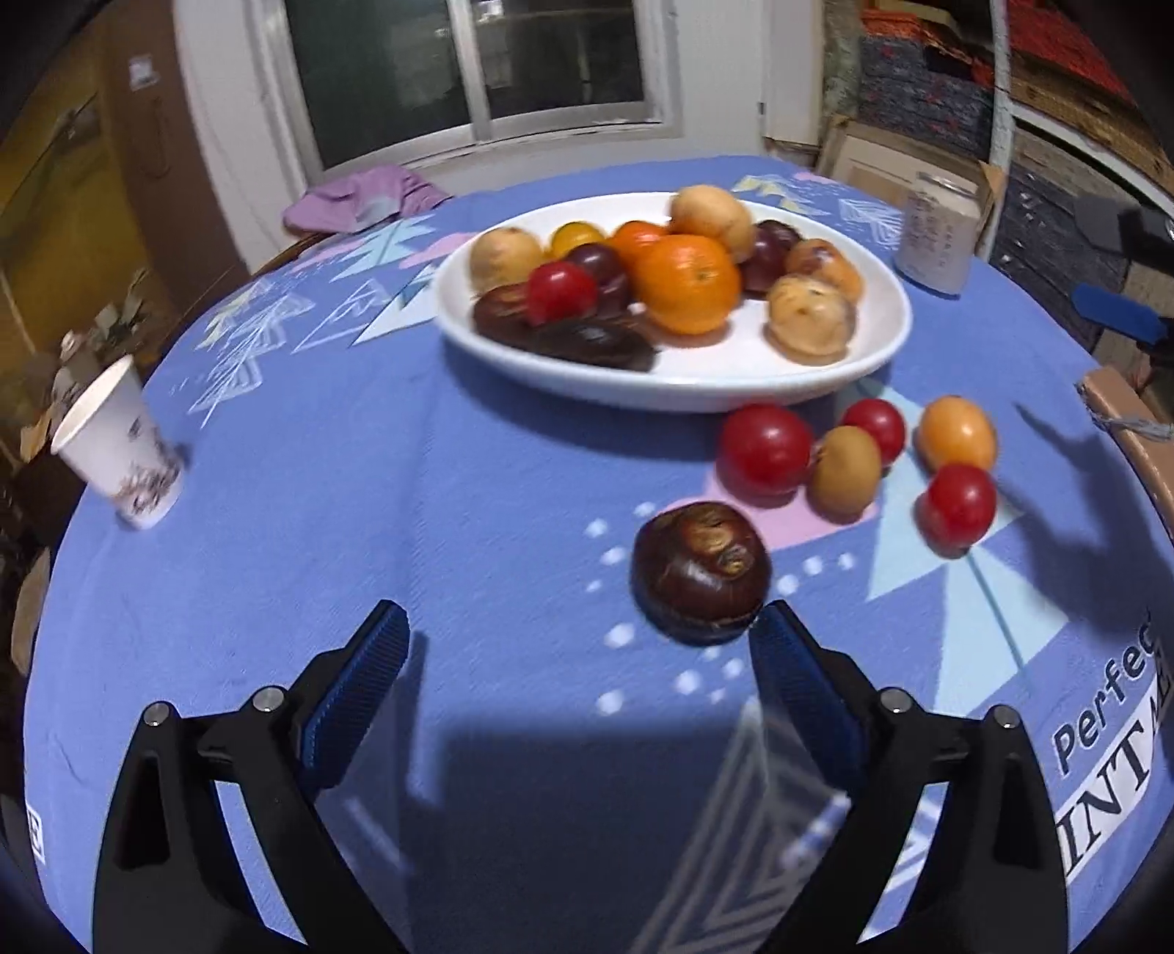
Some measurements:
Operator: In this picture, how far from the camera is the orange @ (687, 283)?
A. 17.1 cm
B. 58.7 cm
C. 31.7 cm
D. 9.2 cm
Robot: A
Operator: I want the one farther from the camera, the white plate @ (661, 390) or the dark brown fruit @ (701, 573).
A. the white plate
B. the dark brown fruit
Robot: A
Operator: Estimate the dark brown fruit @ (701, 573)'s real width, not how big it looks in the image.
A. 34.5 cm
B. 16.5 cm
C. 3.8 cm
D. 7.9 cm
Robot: C
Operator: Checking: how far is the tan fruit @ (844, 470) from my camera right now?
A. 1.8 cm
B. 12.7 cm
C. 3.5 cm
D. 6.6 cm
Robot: B
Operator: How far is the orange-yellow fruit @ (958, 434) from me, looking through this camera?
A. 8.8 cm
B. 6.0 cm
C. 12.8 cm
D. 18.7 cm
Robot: C
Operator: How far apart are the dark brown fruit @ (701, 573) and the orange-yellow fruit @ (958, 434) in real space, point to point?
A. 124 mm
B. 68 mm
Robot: A
